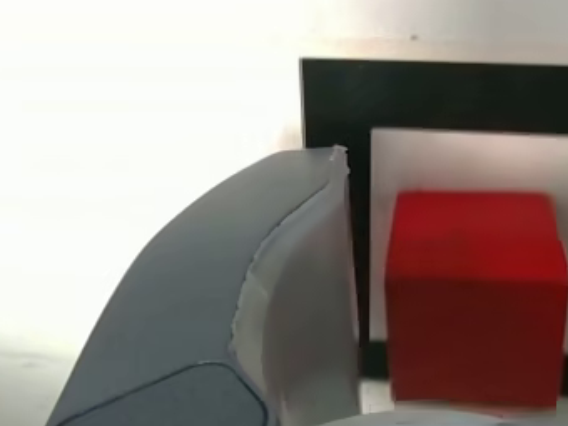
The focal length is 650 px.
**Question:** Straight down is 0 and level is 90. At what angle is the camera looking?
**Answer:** 32 deg

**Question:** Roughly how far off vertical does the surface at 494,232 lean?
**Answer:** 4 deg

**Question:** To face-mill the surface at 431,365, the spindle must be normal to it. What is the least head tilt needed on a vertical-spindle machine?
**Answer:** 2 deg

